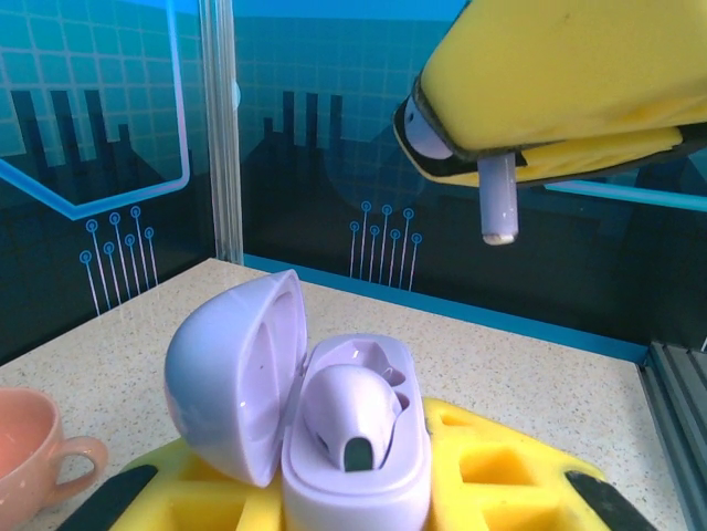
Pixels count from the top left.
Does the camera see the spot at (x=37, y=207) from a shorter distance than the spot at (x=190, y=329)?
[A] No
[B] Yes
A
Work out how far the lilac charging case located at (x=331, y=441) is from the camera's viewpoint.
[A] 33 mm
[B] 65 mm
B
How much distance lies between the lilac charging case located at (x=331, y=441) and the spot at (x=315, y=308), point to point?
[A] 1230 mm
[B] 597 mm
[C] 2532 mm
B
